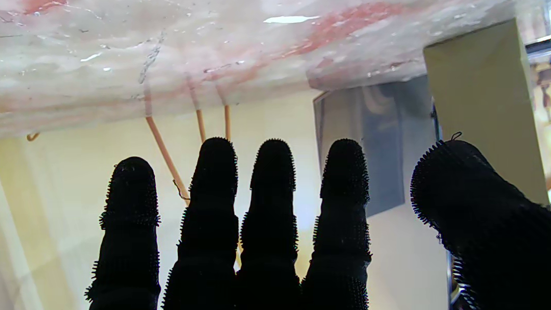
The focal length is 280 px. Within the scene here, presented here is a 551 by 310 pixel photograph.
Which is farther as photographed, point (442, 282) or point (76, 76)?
point (442, 282)

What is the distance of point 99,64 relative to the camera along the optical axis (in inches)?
7.50

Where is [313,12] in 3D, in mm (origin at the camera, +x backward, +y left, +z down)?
(-188, -24, -92)

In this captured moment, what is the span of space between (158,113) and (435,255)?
3.722 feet

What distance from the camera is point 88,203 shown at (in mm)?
451

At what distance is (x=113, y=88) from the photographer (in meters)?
0.259

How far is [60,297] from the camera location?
0.406 meters

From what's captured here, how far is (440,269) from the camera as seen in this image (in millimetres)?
1147

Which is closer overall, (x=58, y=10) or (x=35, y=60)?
(x=58, y=10)

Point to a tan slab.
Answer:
(485,109)

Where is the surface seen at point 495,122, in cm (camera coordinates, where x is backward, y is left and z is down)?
(-41.2, -30.6, -4.5)

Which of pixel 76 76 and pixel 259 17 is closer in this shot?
pixel 259 17

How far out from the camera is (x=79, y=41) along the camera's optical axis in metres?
0.152

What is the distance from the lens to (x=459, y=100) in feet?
1.433

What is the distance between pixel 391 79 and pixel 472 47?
349mm

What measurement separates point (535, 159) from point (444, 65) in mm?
173

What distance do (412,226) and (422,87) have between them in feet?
1.581

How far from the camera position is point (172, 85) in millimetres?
292
